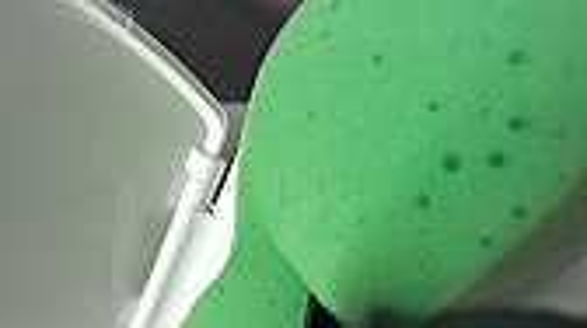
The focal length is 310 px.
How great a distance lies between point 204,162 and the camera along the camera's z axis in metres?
0.237

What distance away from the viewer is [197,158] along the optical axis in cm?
23.9

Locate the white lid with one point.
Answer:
(96, 148)

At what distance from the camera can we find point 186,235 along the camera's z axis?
0.253 m
